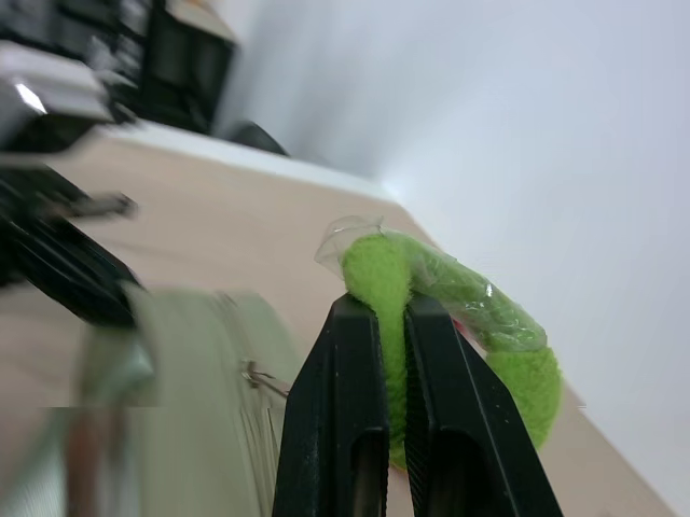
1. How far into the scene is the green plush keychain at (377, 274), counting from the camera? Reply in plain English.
The z-distance from the camera to the green plush keychain at (377, 274) is 84 millimeters.
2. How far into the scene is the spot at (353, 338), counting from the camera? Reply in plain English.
The z-distance from the camera to the spot at (353, 338) is 70 millimeters.
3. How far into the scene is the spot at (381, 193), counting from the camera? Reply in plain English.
The z-distance from the camera to the spot at (381, 193) is 889 millimeters.
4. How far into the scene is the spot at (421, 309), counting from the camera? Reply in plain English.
The z-distance from the camera to the spot at (421, 309) is 79 millimeters.
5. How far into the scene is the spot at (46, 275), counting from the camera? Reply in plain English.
The z-distance from the camera to the spot at (46, 275) is 187 millimeters.
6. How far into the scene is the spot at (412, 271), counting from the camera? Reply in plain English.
The z-distance from the camera to the spot at (412, 271) is 93 millimeters.
